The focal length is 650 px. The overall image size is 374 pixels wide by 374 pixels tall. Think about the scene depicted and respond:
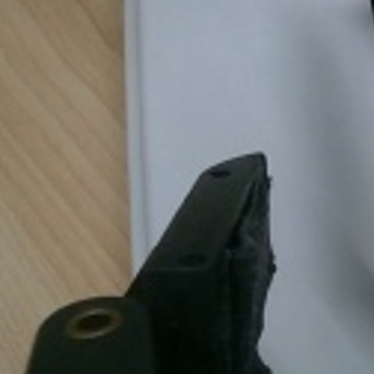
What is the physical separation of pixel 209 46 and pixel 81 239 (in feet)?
0.234

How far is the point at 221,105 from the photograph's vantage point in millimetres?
197

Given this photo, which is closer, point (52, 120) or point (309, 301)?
point (309, 301)

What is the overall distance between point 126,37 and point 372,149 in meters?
0.086

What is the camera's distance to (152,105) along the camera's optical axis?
0.649 ft

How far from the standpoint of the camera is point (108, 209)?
215 mm

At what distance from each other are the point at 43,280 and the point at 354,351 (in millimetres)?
95

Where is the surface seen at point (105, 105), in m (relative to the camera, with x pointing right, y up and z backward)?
(-0.025, 0.027, -0.228)

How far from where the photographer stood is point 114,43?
236 millimetres

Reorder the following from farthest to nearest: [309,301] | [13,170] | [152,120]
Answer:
[13,170], [152,120], [309,301]

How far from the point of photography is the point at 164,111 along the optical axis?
0.197 m

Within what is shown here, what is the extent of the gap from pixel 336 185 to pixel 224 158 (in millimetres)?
34

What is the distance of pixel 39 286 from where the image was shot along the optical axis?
8.21 inches

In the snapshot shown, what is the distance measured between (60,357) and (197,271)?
16 millimetres

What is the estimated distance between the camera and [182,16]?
0.209 meters

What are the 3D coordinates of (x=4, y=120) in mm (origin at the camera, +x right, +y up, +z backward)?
(-56, 22, -227)

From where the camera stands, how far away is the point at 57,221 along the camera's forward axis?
8.46 inches

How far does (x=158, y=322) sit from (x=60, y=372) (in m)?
0.013

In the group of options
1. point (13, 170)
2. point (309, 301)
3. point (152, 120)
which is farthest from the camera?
point (13, 170)

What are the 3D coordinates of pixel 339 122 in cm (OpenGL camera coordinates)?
(4.7, 2.0, -19.3)

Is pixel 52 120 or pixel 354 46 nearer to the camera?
pixel 354 46

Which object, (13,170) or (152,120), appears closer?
(152,120)

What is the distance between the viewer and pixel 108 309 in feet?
0.244
